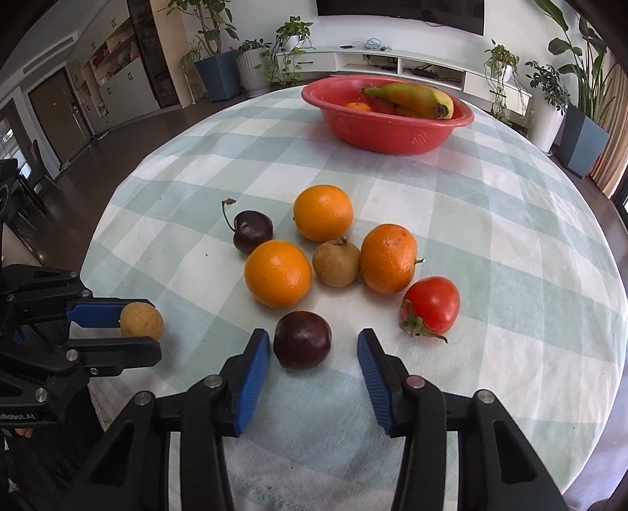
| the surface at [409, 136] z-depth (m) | 0.20 |
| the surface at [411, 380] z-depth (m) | 0.07 |
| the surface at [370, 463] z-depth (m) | 0.08 |
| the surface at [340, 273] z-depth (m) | 0.13 |
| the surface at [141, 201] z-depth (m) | 0.24 |
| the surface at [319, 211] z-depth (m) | 0.15 |
